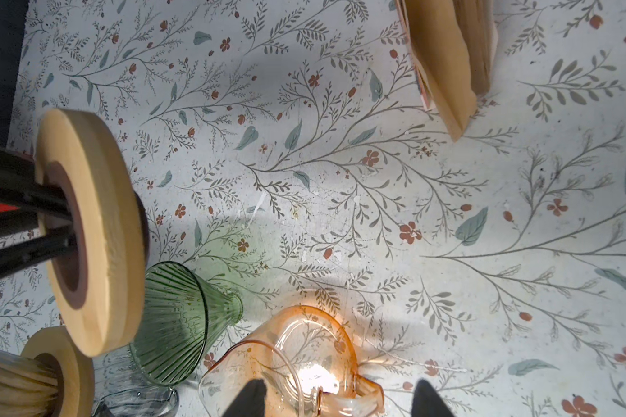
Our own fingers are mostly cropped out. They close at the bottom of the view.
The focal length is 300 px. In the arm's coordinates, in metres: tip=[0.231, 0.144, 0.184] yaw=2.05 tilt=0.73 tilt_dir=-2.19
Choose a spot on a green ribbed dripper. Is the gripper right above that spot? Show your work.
Green ribbed dripper: pixel (175, 291)
Spot straight below the gripper: (415, 322)
Offset right in the image ≈ -0.219 m
Offset up in the image ≈ 0.025 m
Image right, in the arm's axes = (cos(yaw), sin(yaw)) = (cos(2.05), sin(2.05)) = (-0.461, 0.887)
Image up, in the arm's axes = (-sin(yaw), cos(yaw)) = (-0.887, -0.461)
Move = offset right × image right + offset up × image up = -0.219 × (-0.461, 0.887) + 0.025 × (-0.887, -0.461) = (0.079, -0.206) m
Target = tip + move = (0.231, 0.144) + (0.079, -0.206) = (0.310, -0.062) m
Distance to move = √(0.079² + (-0.206)²) = 0.221 m
Lined up (within 0.02 m)? 0.221 ≥ 0.02, so no
